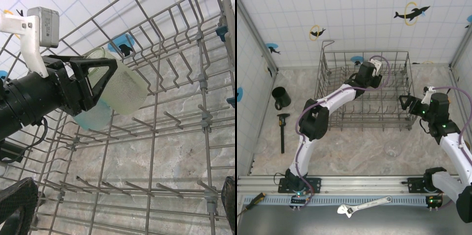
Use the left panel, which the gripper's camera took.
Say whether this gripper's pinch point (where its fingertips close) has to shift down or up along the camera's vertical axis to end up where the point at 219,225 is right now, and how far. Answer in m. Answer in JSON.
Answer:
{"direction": "down", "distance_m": 0.105}

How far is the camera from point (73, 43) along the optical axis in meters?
0.611

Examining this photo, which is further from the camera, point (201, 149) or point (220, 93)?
point (220, 93)

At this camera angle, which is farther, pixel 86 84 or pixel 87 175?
pixel 87 175

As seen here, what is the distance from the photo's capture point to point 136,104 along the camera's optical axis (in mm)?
350

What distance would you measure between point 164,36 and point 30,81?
42.4cm

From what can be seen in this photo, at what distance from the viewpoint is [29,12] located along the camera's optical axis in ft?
0.713

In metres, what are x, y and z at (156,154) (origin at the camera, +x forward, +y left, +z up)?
(0.350, -0.071, -0.069)

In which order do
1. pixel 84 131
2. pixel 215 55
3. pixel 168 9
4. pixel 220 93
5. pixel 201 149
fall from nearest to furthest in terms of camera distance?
pixel 201 149
pixel 220 93
pixel 215 55
pixel 168 9
pixel 84 131

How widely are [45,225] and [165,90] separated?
1.331 ft

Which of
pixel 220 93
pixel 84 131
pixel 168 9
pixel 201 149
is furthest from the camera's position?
pixel 84 131

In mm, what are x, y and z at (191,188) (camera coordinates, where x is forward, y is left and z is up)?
(284, -111, -108)

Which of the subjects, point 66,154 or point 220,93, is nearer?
point 220,93

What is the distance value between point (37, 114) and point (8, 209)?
177mm

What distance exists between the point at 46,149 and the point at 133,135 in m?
0.325

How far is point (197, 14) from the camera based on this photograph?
46.2 cm

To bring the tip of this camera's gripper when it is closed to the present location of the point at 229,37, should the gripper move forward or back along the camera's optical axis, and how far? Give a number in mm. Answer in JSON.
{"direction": "forward", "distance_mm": 77}

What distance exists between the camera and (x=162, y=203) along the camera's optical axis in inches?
11.79

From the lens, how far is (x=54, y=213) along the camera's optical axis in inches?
16.18

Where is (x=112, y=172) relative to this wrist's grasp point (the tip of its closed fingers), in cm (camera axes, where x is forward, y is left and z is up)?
(29.9, 1.5, -7.8)

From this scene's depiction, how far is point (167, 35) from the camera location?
0.527 meters

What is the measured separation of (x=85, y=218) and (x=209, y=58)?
1.335ft

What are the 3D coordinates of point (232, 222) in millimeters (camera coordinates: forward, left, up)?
(83, -52, -47)

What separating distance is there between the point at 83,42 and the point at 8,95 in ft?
1.430

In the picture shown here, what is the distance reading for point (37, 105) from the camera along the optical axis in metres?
0.234

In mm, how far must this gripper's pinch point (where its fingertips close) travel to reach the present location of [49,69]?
193

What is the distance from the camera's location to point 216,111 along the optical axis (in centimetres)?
31.6
